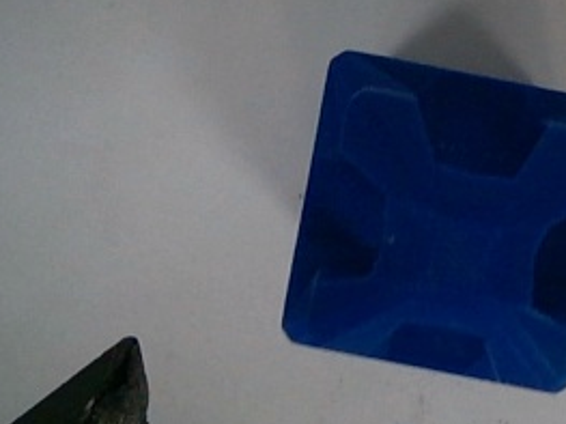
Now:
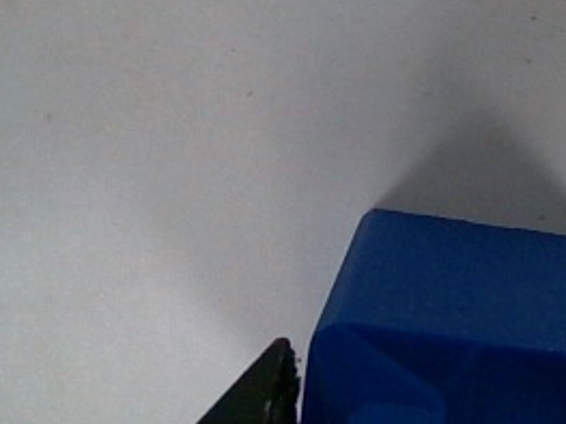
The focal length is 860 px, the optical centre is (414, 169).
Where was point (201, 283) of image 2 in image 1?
[225, 132]
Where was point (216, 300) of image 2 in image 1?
[237, 146]
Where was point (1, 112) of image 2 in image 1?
[75, 1]
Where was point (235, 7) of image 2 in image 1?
out of view
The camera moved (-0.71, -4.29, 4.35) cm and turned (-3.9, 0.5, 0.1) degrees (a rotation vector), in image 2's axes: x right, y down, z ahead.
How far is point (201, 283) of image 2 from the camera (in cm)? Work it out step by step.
Match in image 1: (225, 132)
Lens distortion: small
Corrected for the turn = (225, 132) rotated by (3.9, -0.5, -0.1) degrees = (216, 73)
Parallax in y = 73 - 283 = -210 px
Pixels from centre = 73 - 169 = -96 px
Depth = (focal length * move down - pixels from centre * move ahead) / parallax = (860 * (-4.29) - (-96) * 4.35) / (-210) = (-3689.4 - (-417.6)) / (-210) = -3271.8 / (-210) = 15.6 cm
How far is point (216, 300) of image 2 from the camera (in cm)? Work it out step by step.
Match in image 1: (237, 146)
Lens distortion: small
Corrected for the turn = (237, 146) rotated by (3.9, -0.5, -0.1) degrees = (228, 87)
Parallax in y = 87 - 300 = -213 px
Pixels from centre = 87 - 169 = -82 px
Depth = (focal length * move down - pixels from centre * move ahead) / parallax = (860 * (-4.29) - (-82) * 4.35) / (-213) = (-3689.4 - (-356.7)) / (-213) = -3332.7 / (-213) = 15.6 cm
